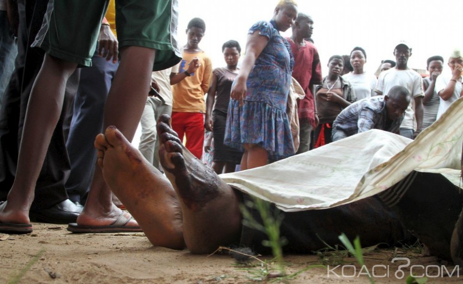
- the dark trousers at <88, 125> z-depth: 13.4 ft
